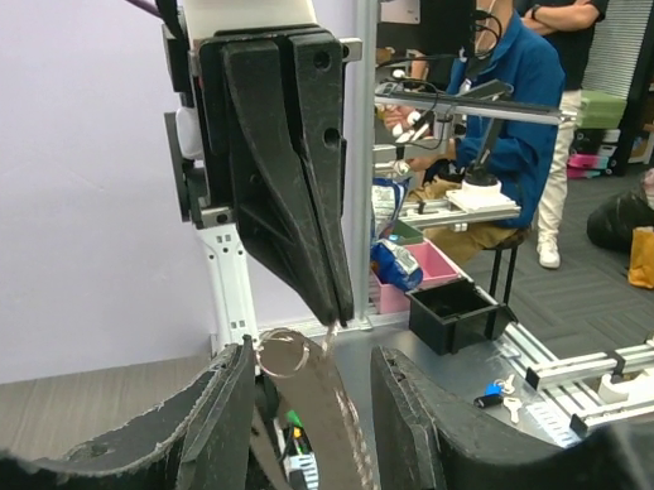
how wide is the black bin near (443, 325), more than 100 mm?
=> yes
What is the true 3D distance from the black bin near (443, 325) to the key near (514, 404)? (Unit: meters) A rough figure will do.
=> 0.17 m
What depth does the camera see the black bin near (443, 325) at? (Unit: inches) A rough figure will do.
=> 33 in
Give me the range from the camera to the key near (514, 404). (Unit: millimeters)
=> 773 mm
